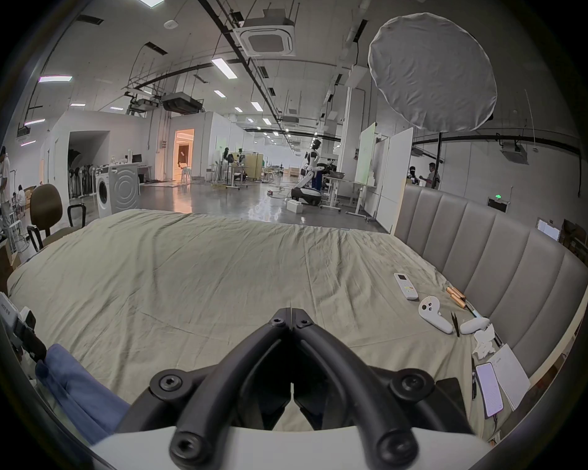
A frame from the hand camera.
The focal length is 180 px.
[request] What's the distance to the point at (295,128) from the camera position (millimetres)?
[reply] 6748 mm
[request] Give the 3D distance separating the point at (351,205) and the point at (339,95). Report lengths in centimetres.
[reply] 460.7 cm
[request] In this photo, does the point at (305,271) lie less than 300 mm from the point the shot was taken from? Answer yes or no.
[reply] no
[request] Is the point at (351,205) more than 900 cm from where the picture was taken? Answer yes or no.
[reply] no
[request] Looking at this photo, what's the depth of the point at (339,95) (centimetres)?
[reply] 526.5 cm
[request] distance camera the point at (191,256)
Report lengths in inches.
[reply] 21.3 in
